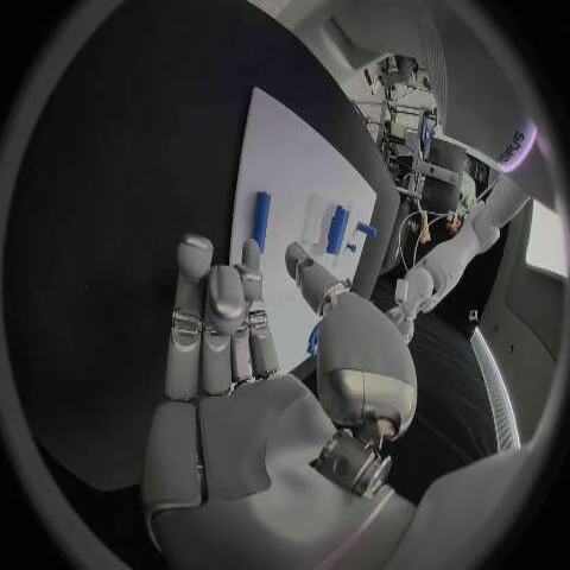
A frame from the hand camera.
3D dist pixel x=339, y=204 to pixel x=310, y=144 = 10 cm
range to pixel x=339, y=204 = 24 cm
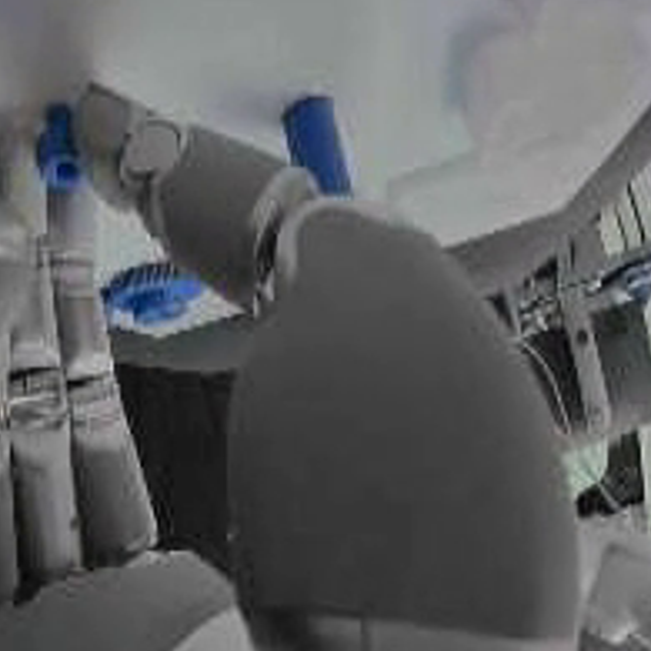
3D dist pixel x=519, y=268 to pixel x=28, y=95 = 62 cm
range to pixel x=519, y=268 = 61 cm
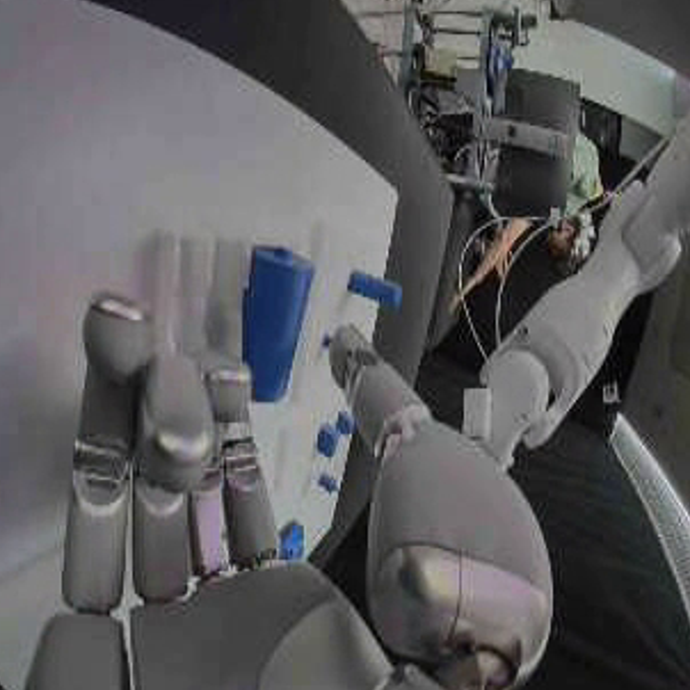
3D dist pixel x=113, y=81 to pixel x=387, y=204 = 27 cm
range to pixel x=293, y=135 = 16 cm
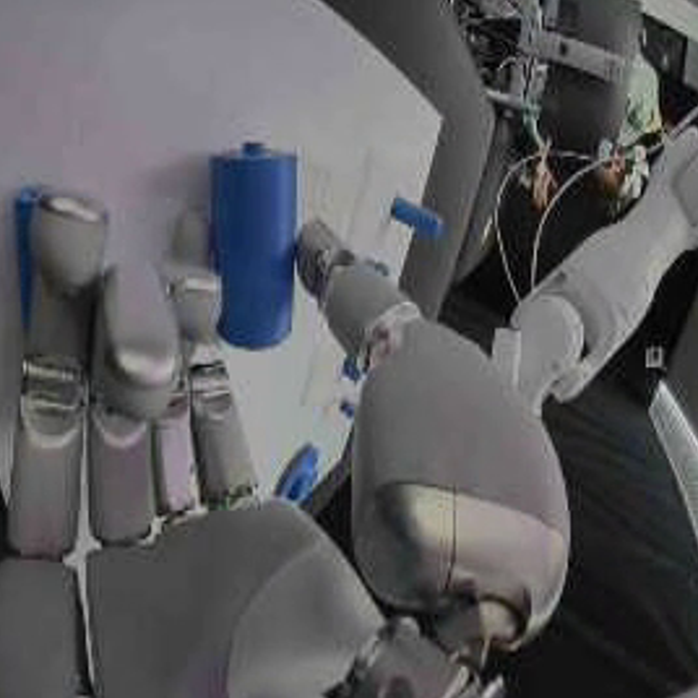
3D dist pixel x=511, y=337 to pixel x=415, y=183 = 19 cm
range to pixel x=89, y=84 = 7 cm
